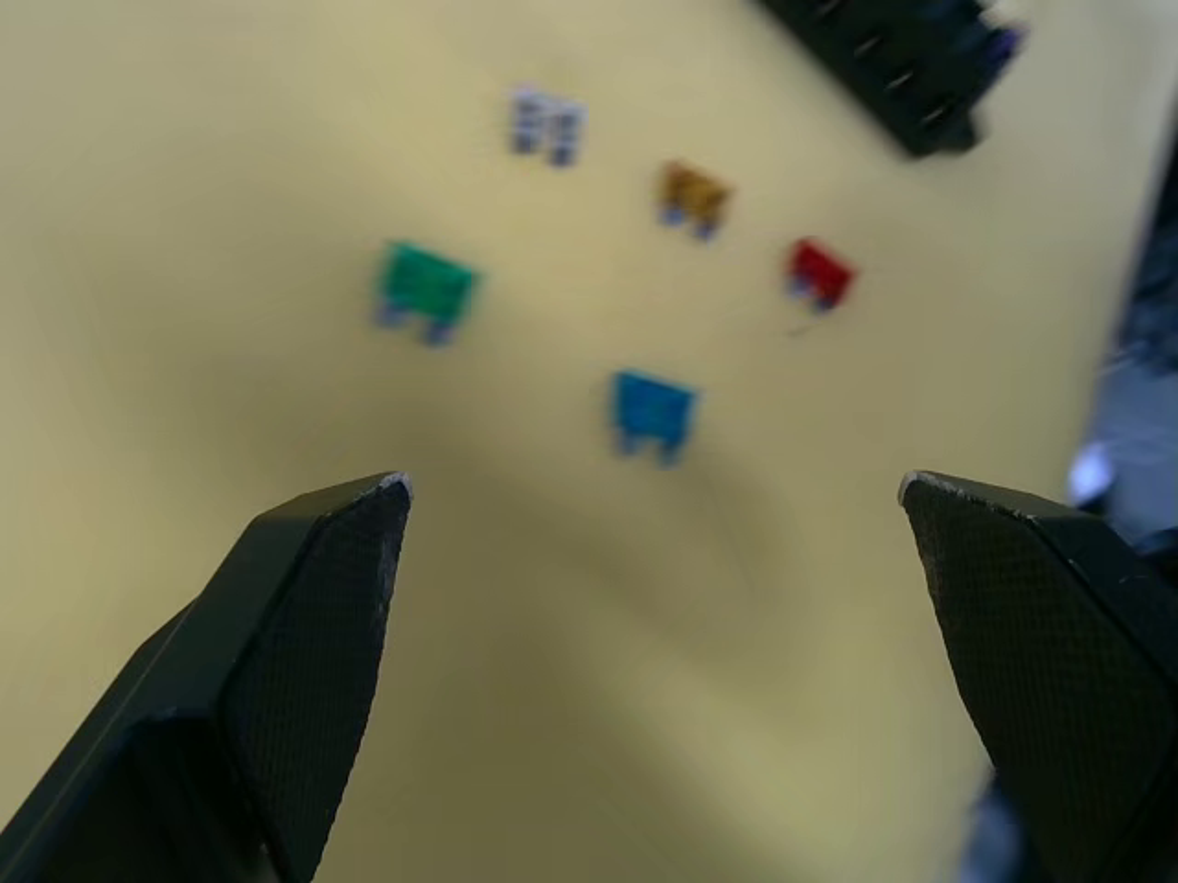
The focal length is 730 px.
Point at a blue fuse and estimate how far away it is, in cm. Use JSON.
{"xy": [652, 407], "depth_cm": 16.4}
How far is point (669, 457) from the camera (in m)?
0.165
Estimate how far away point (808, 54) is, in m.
0.255
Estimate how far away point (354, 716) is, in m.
0.080
